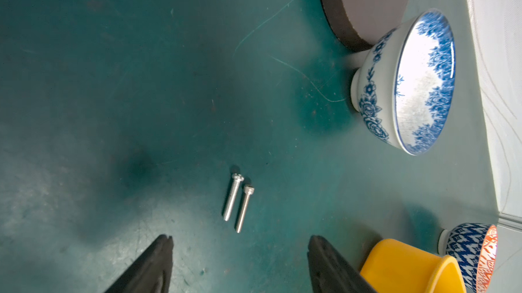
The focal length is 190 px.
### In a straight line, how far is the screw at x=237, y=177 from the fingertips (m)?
0.053

